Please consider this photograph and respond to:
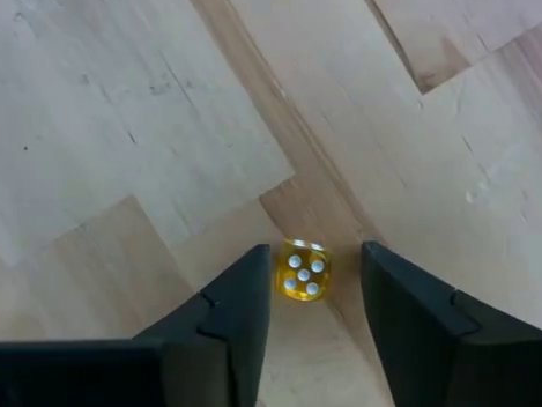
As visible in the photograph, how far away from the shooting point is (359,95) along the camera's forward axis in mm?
108

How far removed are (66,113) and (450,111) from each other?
0.364 ft

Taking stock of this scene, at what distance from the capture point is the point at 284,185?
109mm

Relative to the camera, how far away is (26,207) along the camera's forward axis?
0.111 metres

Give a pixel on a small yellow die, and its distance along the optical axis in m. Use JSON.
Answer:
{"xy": [306, 269], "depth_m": 0.104}

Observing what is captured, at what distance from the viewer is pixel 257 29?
10.8 centimetres

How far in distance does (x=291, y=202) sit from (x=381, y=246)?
2.8cm

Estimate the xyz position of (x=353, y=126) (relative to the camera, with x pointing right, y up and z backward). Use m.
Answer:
(0.024, 0.022, -0.108)

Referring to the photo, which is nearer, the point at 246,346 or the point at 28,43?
the point at 246,346

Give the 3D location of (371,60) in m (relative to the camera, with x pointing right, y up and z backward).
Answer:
(0.029, 0.041, -0.107)

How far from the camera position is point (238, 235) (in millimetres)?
110

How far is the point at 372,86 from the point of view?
0.108 m

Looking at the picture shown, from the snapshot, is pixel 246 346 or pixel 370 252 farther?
pixel 370 252

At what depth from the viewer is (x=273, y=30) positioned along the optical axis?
108mm

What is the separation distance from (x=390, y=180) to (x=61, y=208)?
9.5 cm

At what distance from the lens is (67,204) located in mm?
111
